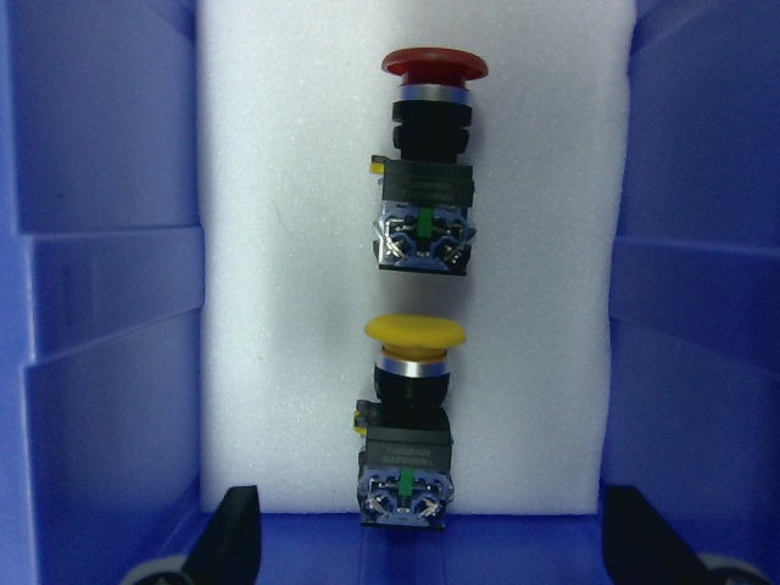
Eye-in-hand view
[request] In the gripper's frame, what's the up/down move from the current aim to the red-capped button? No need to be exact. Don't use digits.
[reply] Up: five inches.
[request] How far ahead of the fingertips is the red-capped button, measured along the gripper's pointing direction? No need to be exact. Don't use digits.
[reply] Two inches.
